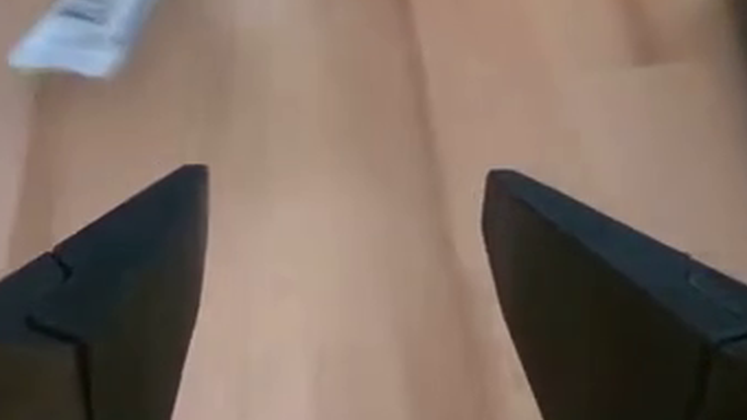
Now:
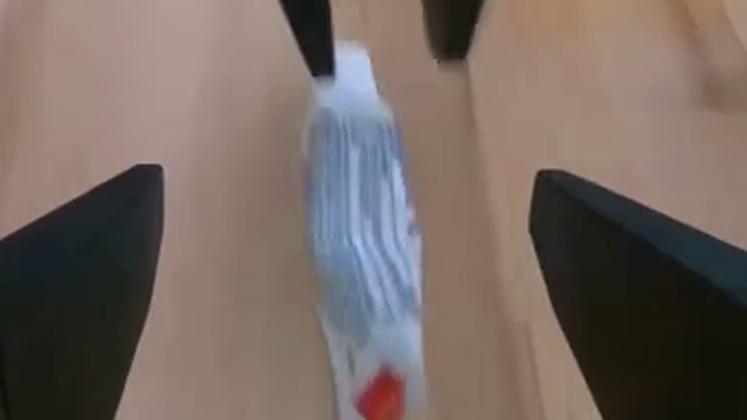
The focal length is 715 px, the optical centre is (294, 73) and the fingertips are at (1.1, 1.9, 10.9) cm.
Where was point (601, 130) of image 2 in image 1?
[545, 100]
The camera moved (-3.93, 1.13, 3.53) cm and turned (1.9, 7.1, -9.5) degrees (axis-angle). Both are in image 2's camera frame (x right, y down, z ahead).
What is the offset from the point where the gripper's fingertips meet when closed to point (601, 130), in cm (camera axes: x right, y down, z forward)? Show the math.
Same point in image 1: (545, 100)
Lens distortion: small
Corrected for the turn = (545, 100) rotated by (-1.9, -7.1, 9.5) degrees = (441, 155)
Parallax in x = 441 - 601 = -160 px
Pixels from centre = 441 - 294 = 147 px
Depth = (focal length * move right - pixels from centre * move ahead) / parallax = (715 * (-3.93) - 147 * 3.53) / (-160) = (-2809.95 - 518.91) / (-160) = -3328.86 / (-160) = 20.8 cm
Right of the camera = (x - centre x) * depth / focal length = (601 - 294) * 20.8 / 715 = 8.9 cm
Down from the camera = (y - centre y) * depth / focal length = (130 - 73) * 20.8 / 715 = 1.7 cm
Offset = (right, down, depth) - fingertips = (8.9, 1.7, 20.8) - (1.1, 1.9, 10.9) = (7.8, -0.2, 9.9) cm
Would the fingertips close on that exact spot? no
